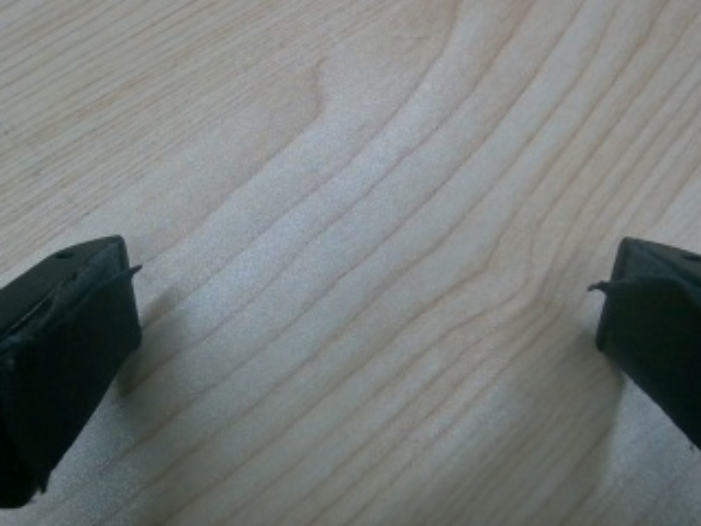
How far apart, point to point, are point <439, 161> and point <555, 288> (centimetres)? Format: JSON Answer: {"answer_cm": 4}
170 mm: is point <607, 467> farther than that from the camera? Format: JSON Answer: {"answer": false}
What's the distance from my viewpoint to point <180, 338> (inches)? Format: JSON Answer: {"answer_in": 4}
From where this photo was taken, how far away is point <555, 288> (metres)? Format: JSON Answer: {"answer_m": 0.10}
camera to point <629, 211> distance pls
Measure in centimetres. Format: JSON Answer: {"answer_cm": 11}
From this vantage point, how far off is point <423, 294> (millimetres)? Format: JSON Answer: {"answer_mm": 99}
